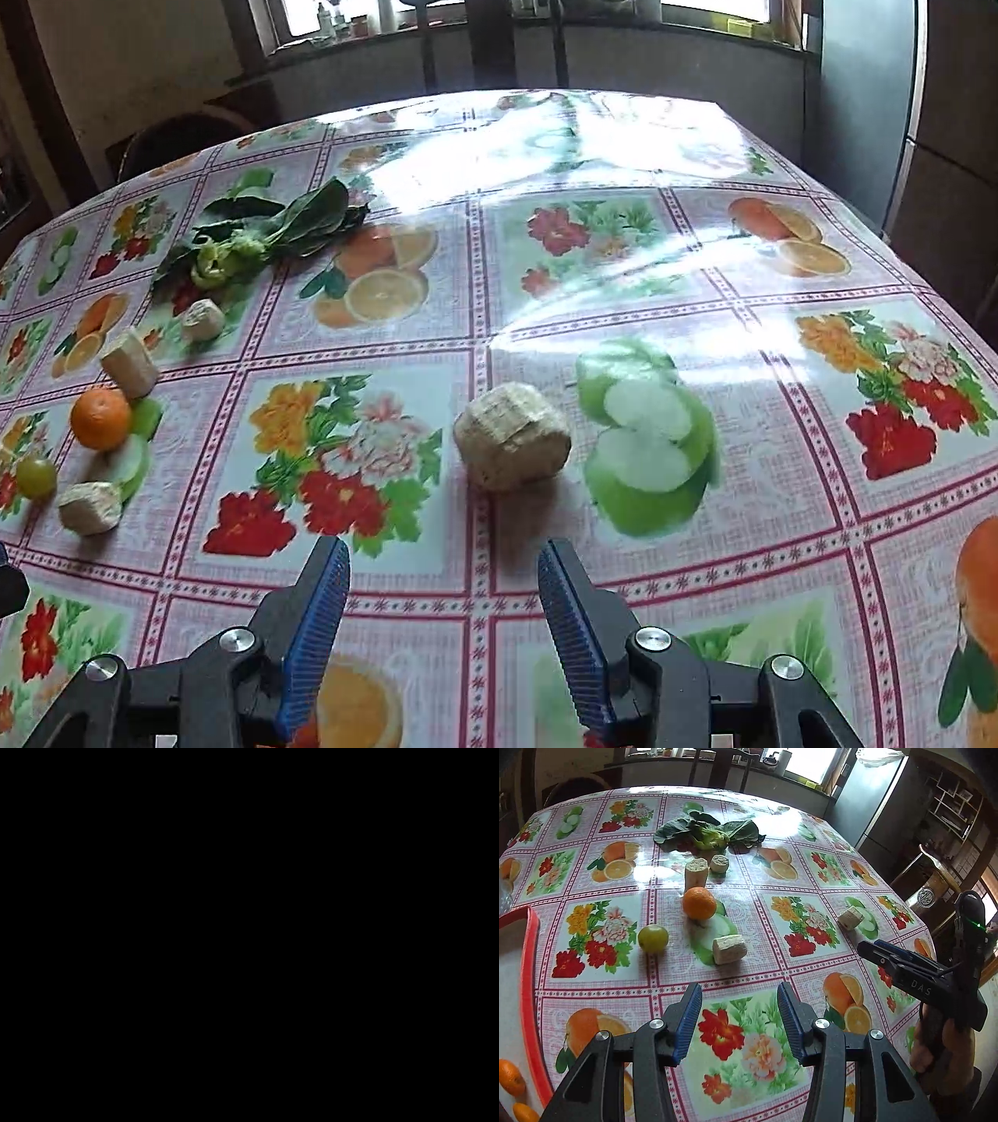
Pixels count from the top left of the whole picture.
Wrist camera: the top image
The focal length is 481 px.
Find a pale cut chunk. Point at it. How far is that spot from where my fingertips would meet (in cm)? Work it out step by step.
Where the fingertips would meet: at (442, 555), depth ≈ 12.9 cm
Pale cut chunk: at (511, 446), depth ≈ 14.4 cm
Forward = object depth − fingertip depth = 14.4 − 12.9 = 1.5 cm
Right of the fingertips ≈ 2.1 cm
Down from the fingertips ≈ -2.9 cm
Distance = √(forward² + right² + down²) = √(1.5² + 2.1² + (-2.9)²) = 3.9 cm
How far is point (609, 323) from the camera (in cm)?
20.0
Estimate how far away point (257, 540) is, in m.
0.171
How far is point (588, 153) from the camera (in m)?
0.288
